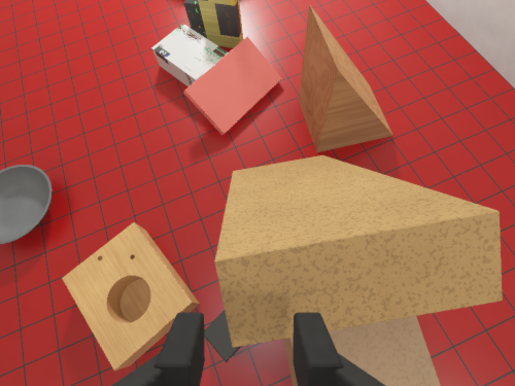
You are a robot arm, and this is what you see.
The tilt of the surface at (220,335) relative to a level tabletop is 0°.
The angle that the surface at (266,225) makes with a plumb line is 34°.
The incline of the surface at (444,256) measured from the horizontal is 34°.
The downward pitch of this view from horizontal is 68°.
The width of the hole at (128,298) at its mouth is 4.4 centimeters.
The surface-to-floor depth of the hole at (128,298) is 3.0 centimeters.
